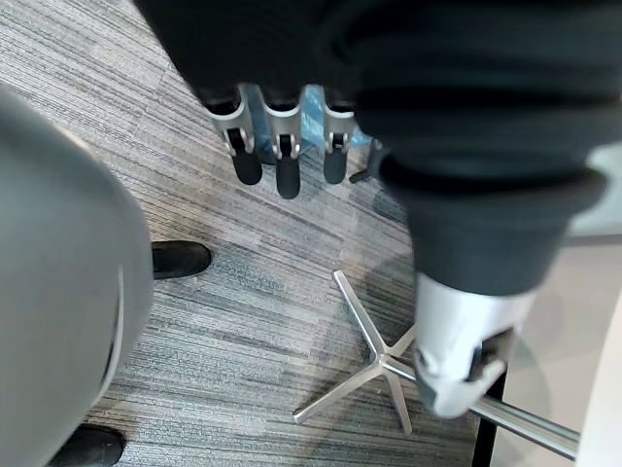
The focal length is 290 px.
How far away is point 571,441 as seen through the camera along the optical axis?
0.30m

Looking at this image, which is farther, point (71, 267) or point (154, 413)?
point (154, 413)

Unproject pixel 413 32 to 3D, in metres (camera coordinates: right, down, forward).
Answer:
(0.013, -0.029, 0.041)

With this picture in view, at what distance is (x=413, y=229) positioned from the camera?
0.07 m

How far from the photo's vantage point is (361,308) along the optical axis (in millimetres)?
670

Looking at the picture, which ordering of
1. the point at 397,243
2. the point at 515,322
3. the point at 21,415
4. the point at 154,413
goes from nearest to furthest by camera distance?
1. the point at 515,322
2. the point at 21,415
3. the point at 154,413
4. the point at 397,243

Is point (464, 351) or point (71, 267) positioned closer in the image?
point (464, 351)

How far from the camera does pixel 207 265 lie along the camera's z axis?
1.826ft

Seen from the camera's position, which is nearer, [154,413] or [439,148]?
[439,148]

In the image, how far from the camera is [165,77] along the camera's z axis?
0.54 metres

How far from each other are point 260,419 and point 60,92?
68.2 cm

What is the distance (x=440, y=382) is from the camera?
9.3 centimetres

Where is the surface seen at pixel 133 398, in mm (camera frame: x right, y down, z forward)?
(-325, 273, 502)

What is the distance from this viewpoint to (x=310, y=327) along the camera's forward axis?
2.116ft

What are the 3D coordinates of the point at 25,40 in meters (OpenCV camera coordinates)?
(-0.471, -0.317, 0.451)

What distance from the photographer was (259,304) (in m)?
0.60

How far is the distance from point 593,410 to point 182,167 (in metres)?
0.61

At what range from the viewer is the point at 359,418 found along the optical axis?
0.68 m

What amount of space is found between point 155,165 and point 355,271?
46.7 cm

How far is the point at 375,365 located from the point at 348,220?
334mm

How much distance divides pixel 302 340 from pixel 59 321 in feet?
1.78

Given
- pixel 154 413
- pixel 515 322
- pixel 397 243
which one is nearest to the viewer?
pixel 515 322

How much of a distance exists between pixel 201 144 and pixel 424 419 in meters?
0.84
